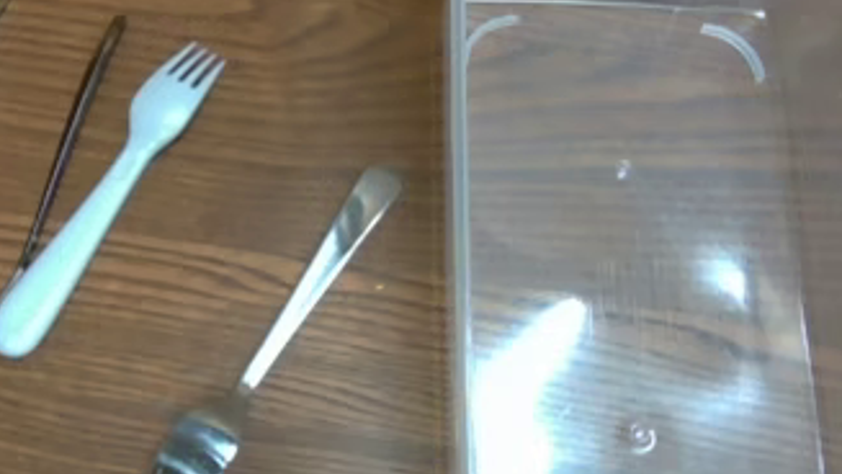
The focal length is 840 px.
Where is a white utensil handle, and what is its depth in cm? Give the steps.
Pixel: (32, 305)
Edges: (1, 354), (132, 144)
Apparent size = √((132 − 1)² + (354 − 144)²) = 248 px
Physical size ≈ 10.3 cm
Distance from the camera = focal length × physical size ÷ apparent size = 840 × 10.3 ÷ 248 = 34.9 cm
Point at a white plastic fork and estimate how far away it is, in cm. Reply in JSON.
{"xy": [168, 99], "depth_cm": 36.4}
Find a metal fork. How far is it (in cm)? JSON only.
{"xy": [202, 441], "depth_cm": 33.7}
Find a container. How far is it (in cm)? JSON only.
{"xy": [740, 392], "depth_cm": 36.3}
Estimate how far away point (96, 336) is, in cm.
34.5
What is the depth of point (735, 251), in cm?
37.7
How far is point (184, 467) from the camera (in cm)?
33.4
